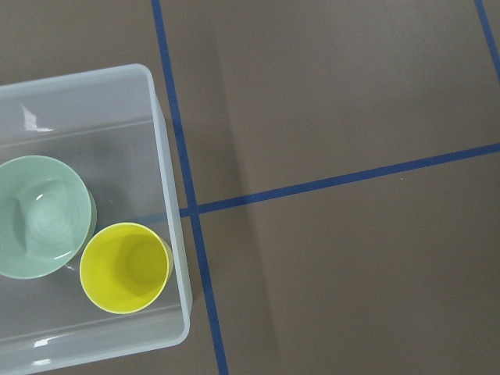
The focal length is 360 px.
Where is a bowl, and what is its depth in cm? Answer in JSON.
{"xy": [48, 206], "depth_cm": 40.4}
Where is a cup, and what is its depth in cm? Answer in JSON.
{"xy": [127, 262], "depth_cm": 39.4}
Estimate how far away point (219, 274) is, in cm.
39.9
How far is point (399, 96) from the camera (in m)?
0.436
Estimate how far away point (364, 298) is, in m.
0.401
